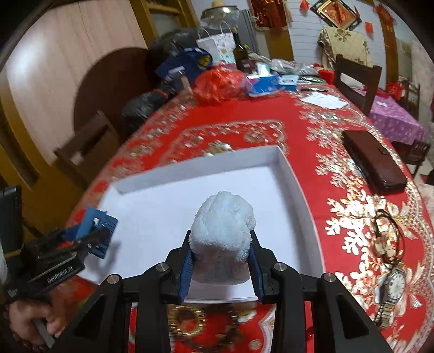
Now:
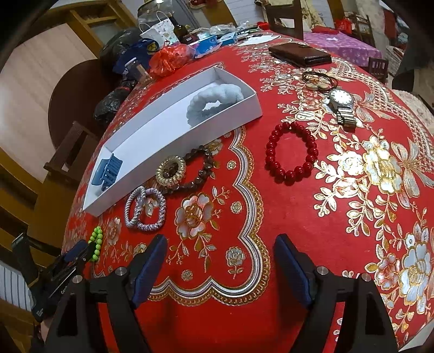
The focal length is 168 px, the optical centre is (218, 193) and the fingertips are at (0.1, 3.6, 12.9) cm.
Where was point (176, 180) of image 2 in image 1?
[190, 336]
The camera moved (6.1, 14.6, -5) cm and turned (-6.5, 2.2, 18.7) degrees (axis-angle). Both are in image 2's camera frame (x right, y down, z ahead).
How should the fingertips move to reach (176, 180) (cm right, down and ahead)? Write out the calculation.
In image 1: (190, 336)
Lens distortion: too large to triangulate
Depth by eye: about 18.4 cm
Right of the camera = (x - centre x) * depth / focal length = (176 - 218) * 18.4 / 168 = -4.6 cm
Down from the camera = (y - centre y) * depth / focal length = (180 - 193) * 18.4 / 168 = -1.4 cm
From the fingertips = (right, down, depth) - fingertips = (-4.6, -1.4, 18.4) - (0.1, 3.6, 12.9) = (-4.7, -5.0, 5.5) cm
Between the fingers? no
